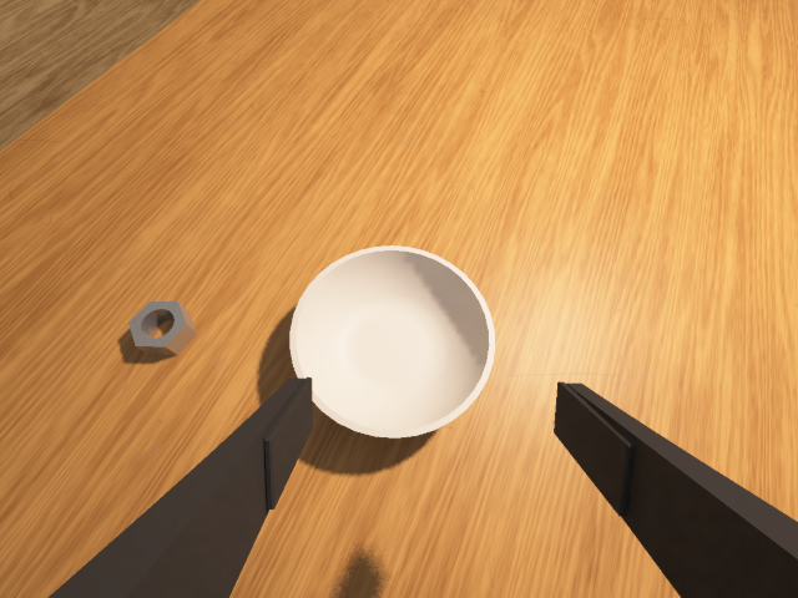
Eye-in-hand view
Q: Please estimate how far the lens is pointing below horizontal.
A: 63 deg.
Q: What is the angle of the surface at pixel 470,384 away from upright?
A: 27 deg.
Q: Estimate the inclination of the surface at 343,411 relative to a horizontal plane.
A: 61 deg.
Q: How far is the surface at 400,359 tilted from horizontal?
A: 0 deg.
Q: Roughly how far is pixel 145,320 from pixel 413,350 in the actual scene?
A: 6 in.
